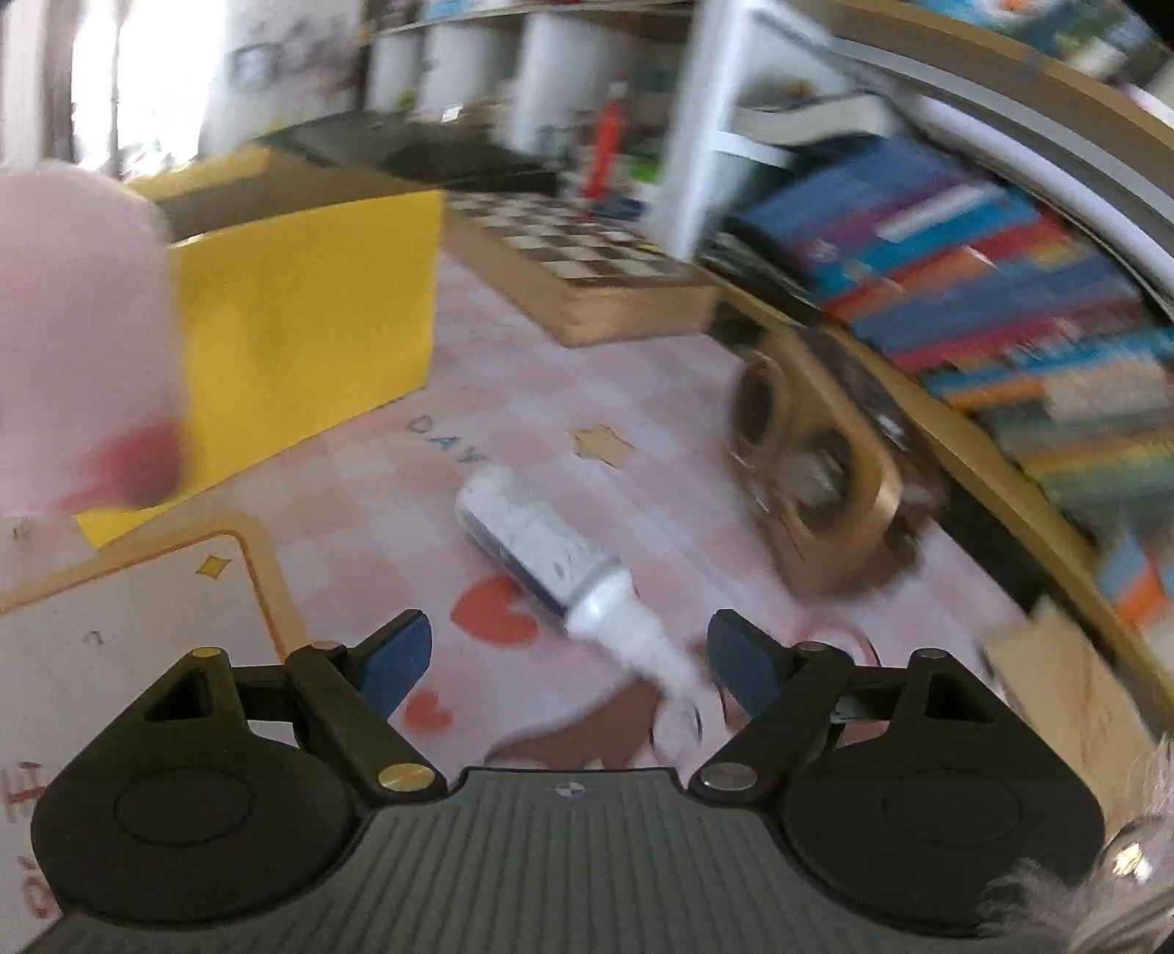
Question: From the viewpoint of someone looking back toward the camera, is the small white bottle near (569, 574) left of the brown wooden speaker?
A: yes
B: no
Answer: B: no

Question: With the camera looking straight north, which compass direction, west or east, leads from the small white bottle near (569, 574) toward the brown wooden speaker?
A: west
B: east
Answer: B: east

